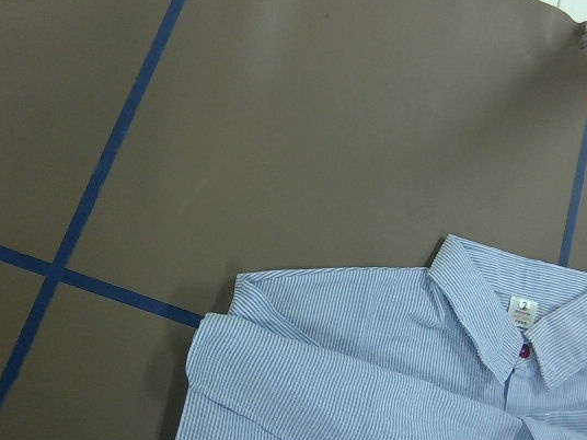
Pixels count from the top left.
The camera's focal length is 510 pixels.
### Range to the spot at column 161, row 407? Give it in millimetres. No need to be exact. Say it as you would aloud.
Three hundred fifty-seven millimetres.

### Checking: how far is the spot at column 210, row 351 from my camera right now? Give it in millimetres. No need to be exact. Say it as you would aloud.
Three hundred fifty millimetres.

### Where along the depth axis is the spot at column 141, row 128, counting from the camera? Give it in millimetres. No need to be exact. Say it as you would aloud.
Three hundred ninety-one millimetres.

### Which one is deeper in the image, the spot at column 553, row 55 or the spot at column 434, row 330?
The spot at column 553, row 55.

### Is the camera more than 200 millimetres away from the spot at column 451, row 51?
Yes.

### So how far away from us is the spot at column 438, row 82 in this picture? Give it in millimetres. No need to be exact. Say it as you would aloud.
Four hundred sixty-six millimetres.

